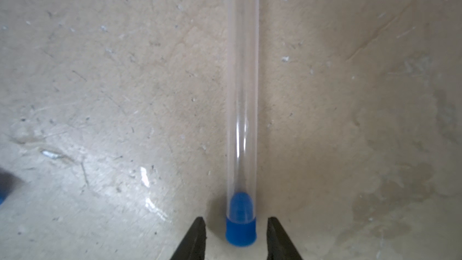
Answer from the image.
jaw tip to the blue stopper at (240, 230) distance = 0.4 centimetres
